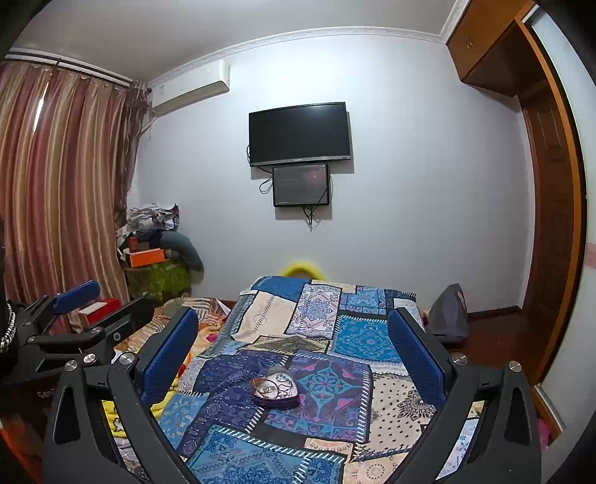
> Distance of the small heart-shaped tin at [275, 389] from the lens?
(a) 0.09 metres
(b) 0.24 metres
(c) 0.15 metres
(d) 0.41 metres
d
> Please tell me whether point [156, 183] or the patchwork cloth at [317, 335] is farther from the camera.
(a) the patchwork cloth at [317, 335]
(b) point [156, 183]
b
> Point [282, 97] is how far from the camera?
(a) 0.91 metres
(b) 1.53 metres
b
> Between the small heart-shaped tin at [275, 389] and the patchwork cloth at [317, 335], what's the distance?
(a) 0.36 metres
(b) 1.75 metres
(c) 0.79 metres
a
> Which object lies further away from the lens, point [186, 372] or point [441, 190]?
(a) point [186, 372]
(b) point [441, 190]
b
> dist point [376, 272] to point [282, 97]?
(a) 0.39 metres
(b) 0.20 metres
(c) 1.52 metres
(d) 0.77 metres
c
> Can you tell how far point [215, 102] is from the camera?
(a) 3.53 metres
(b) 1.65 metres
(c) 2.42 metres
b
